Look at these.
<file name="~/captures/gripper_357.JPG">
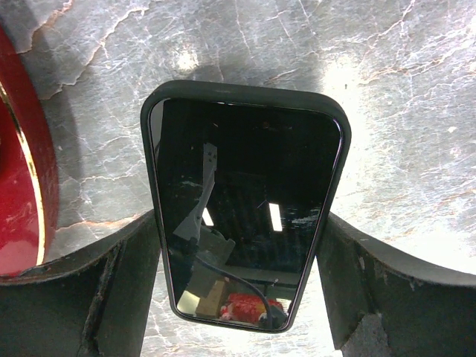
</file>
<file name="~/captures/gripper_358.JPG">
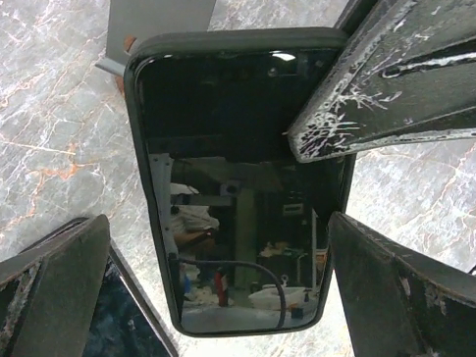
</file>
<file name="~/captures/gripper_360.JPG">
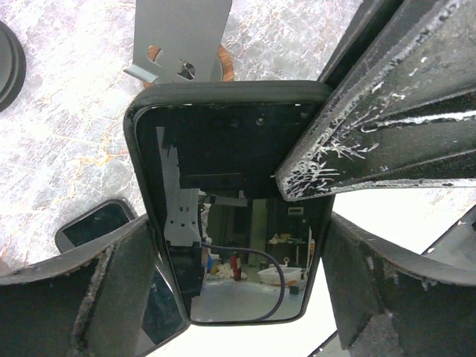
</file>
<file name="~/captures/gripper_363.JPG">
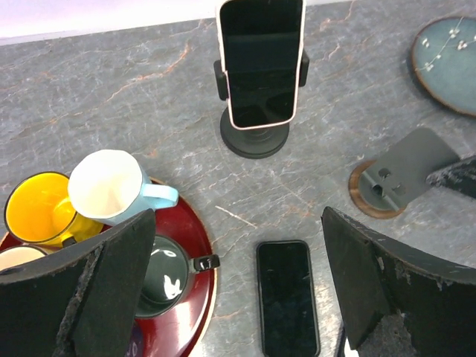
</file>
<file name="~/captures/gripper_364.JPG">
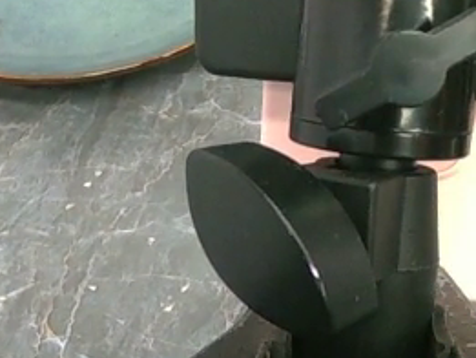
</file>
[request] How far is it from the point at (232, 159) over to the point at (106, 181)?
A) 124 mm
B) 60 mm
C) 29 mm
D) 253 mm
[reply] D)
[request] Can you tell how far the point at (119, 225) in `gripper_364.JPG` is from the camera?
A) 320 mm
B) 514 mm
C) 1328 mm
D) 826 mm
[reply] A)
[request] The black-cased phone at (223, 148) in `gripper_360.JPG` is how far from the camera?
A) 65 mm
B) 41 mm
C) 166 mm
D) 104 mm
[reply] D)
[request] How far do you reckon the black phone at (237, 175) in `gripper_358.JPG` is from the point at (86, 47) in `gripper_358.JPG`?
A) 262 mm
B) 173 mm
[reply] A)
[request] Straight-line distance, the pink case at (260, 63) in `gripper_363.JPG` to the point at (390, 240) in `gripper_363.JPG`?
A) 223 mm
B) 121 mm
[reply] A)
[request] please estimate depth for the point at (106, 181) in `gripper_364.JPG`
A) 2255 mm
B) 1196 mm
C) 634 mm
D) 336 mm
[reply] D)
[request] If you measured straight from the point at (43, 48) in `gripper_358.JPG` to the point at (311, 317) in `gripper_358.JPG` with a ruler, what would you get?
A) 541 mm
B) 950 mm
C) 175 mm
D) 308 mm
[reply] D)
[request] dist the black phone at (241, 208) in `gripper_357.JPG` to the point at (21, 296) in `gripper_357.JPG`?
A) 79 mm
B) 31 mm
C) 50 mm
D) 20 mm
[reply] A)
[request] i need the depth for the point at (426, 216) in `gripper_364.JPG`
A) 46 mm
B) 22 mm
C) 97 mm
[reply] C)
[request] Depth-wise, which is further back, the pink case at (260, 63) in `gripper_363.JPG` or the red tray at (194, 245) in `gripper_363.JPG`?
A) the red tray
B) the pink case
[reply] A)
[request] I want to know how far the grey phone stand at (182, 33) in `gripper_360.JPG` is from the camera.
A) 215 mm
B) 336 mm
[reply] A)
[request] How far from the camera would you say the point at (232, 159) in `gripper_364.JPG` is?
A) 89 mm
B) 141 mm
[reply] A)
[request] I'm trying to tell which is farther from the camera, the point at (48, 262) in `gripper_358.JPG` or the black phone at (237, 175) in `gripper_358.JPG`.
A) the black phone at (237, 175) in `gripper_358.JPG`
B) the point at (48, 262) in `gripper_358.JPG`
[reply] A)
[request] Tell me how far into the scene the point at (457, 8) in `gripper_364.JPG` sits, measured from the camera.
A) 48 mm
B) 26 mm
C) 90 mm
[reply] C)
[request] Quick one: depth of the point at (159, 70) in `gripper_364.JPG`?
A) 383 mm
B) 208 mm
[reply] A)
